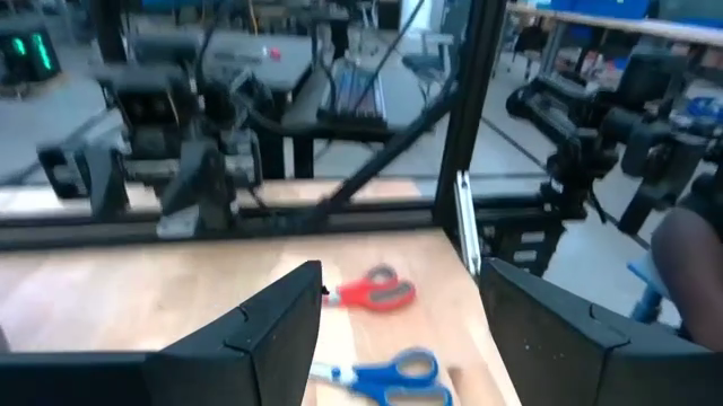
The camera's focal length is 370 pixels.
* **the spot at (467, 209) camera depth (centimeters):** 55.0
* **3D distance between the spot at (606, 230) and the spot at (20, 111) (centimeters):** 437.2
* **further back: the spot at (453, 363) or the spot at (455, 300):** spot at (455, 300)
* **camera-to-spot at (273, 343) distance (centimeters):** 6.7
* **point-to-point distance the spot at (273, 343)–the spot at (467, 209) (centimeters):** 51.2
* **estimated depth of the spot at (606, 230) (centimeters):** 207.3
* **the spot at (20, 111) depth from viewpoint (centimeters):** 295.7
